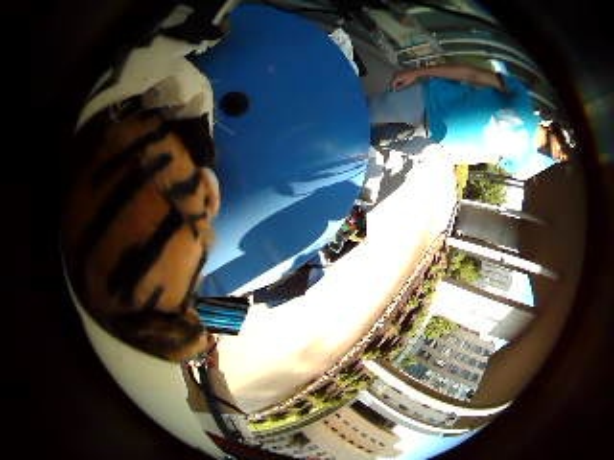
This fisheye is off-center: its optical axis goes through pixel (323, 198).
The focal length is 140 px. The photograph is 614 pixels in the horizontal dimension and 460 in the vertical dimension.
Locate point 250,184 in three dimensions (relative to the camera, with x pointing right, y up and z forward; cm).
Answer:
(-17.8, 6.7, 34.5)

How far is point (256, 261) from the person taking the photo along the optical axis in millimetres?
393

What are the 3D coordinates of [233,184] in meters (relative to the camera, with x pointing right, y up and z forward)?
(-0.213, 0.065, 0.320)

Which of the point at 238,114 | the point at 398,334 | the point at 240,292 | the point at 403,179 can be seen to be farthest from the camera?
the point at 398,334

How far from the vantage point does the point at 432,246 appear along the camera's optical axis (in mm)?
4770

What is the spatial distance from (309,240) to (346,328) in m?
2.894

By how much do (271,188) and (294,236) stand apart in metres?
0.168

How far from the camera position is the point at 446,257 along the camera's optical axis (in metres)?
5.520

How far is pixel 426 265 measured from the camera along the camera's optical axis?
4619 mm

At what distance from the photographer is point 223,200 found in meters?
0.313

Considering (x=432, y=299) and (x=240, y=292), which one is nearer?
(x=240, y=292)

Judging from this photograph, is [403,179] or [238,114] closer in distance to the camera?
[238,114]

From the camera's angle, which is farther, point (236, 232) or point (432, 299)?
point (432, 299)

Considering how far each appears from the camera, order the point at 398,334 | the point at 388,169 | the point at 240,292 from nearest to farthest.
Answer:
1. the point at 240,292
2. the point at 388,169
3. the point at 398,334

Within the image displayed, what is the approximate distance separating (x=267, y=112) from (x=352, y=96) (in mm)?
359

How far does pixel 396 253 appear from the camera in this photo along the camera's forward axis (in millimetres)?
2943

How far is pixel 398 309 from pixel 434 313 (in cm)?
188.3

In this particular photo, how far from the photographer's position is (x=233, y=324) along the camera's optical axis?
0.403m

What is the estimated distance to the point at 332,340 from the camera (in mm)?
2126

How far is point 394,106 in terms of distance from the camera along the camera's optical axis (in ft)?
1.903

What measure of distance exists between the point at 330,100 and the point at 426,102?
0.484 meters

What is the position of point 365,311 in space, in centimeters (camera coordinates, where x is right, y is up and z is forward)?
(97.0, -213.6, 263.6)

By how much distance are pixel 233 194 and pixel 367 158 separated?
1.724 feet
